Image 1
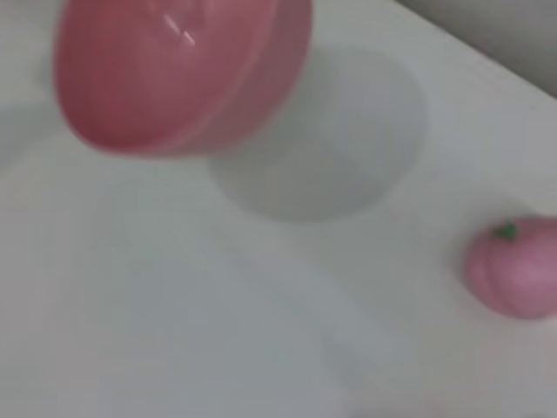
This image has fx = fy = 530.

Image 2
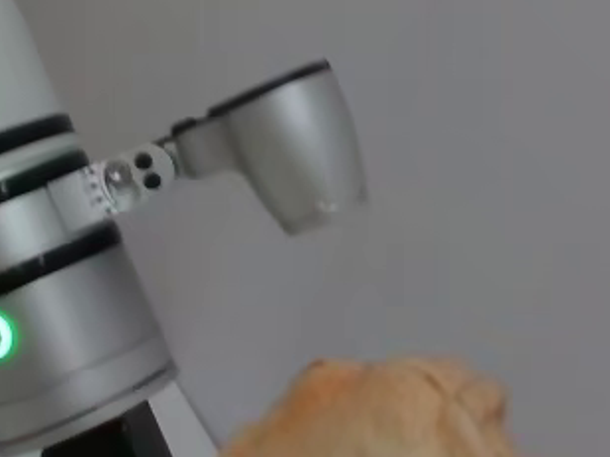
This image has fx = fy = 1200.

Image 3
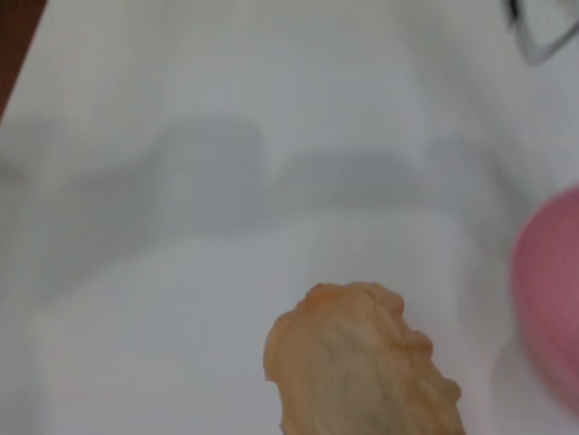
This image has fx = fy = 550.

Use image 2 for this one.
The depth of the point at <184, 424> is 770 millimeters.
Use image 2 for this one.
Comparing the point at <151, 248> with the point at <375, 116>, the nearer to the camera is the point at <375, 116>.
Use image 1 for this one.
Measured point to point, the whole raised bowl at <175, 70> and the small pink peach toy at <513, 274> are 248 millimeters apart.
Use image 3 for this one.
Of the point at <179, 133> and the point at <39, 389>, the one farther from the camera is the point at <179, 133>.
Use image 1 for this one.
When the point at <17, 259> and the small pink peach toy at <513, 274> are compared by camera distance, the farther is the point at <17, 259>.
